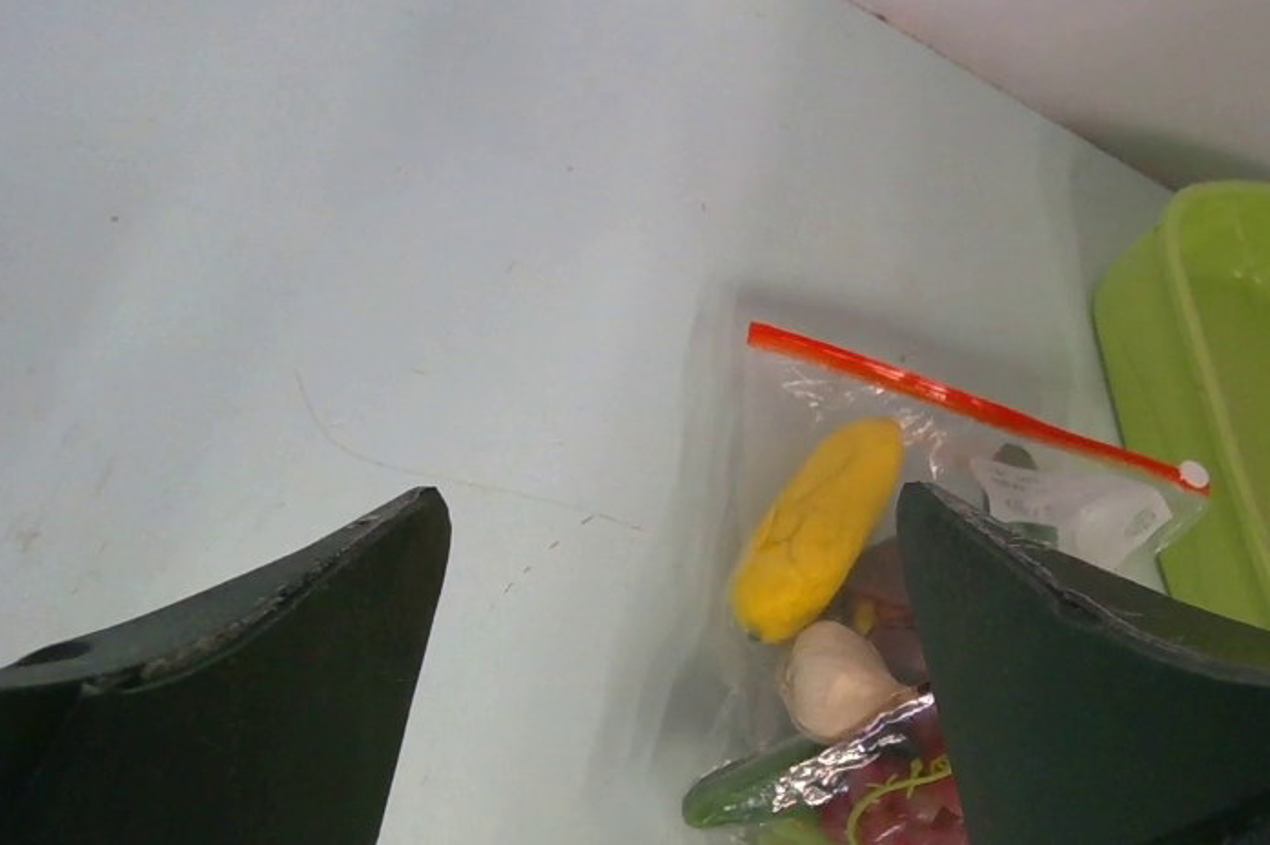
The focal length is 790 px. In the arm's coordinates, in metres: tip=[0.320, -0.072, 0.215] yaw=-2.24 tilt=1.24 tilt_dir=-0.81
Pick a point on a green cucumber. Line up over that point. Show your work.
Green cucumber: pixel (727, 798)
Spot straight below the gripper: (484, 607)
Error right in the picture ≈ 0.102 m
Error up in the picture ≈ -0.075 m
Picture right, in the arm's axes = (cos(yaw), sin(yaw)) = (cos(-2.24), sin(-2.24)) = (-0.620, -0.784)
Picture up, in the arm's axes = (-sin(yaw), cos(yaw)) = (0.784, -0.620)
Move = error right · picture right + error up · picture up = 0.102 · (-0.620, -0.784) + (-0.075) · (0.784, -0.620) = (-0.122, -0.033) m
Goal = tip + move = (0.320, -0.072) + (-0.122, -0.033) = (0.198, -0.105) m
Length of the move = √((-0.122)² + (-0.033)²) = 0.126 m
Lined up already (within 0.02 m)? 0.126 ≥ 0.02, so no
